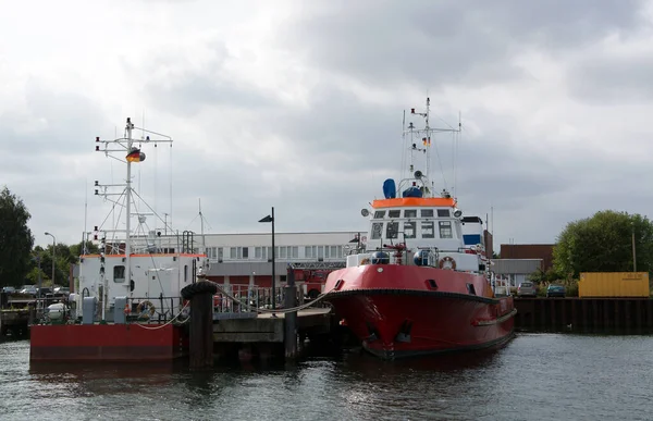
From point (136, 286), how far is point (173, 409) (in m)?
9.50

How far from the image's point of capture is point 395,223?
99.7 feet

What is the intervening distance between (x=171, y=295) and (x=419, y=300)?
29.2ft

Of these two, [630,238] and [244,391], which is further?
[630,238]

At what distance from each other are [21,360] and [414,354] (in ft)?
47.5

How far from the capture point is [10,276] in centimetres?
5869

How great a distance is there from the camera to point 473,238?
32.8 metres

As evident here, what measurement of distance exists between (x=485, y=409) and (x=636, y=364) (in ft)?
35.8

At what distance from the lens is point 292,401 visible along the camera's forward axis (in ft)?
62.7

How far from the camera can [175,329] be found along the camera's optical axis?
933 inches

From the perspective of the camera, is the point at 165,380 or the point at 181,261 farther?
the point at 181,261

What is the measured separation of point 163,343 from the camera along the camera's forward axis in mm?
23375

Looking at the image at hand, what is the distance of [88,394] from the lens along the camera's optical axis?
19.9m

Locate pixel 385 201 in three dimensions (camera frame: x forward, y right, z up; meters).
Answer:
(30.73, 2.45, 0.36)

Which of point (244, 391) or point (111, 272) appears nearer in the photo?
point (244, 391)

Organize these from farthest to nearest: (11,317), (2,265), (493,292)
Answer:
(2,265) > (11,317) > (493,292)

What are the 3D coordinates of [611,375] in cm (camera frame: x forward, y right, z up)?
(2378, 911, -529)

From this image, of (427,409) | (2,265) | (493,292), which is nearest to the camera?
(427,409)

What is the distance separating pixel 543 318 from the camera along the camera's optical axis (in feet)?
162

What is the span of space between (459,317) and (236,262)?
4431 cm

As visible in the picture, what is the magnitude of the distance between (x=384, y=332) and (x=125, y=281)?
920 cm

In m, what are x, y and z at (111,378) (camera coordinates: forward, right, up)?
(21.81, -6.31, -4.92)

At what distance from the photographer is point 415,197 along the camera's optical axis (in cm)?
3084
